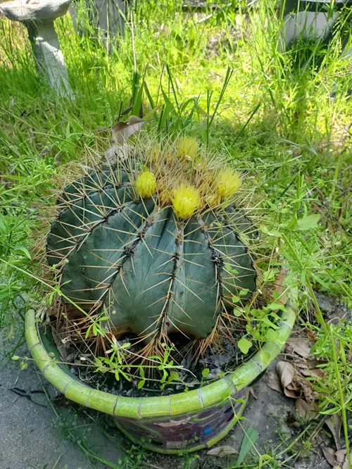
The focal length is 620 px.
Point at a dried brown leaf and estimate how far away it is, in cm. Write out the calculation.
Location: (293, 382)
Edge pixels: (278, 363), (311, 401)
Span in the image = √((311 − 278)² + (401 − 363)²) = 50 px
Physical span ≈ 8.7 cm
Depth = focal length × physical span ÷ span in the image = 620 × 8.7 ÷ 50 = 107.9 cm
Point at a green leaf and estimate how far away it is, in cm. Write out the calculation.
Location: (247, 444)
Edge pixels: (237, 465), (254, 428)
Span in the image = √((254 − 237)² + (465 − 428)²) = 41 px
Physical span ≈ 6.4 cm
Depth = focal length × physical span ÷ span in the image = 620 × 6.4 ÷ 41 = 96.8 cm
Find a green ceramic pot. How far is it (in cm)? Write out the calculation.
Location: (165, 411)
Edge pixels: (44, 375), (245, 401)
Span in the image = √((245 − 44)² + (401 − 375)²) = 203 px
Physical span ≈ 28.2 cm
Depth = focal length × physical span ÷ span in the image = 620 × 28.2 ÷ 203 = 86.1 cm
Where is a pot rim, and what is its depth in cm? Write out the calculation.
Location: (169, 401)
Edge pixels: (55, 386), (272, 360)
Span in the image = √((272 − 55)² + (386 − 360)²) = 219 px
Physical span ≈ 29.4 cm
Depth = focal length × physical span ÷ span in the image = 620 × 29.4 ÷ 219 = 83.2 cm
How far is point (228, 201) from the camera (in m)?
0.865
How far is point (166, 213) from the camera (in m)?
0.856
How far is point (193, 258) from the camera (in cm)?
83.8
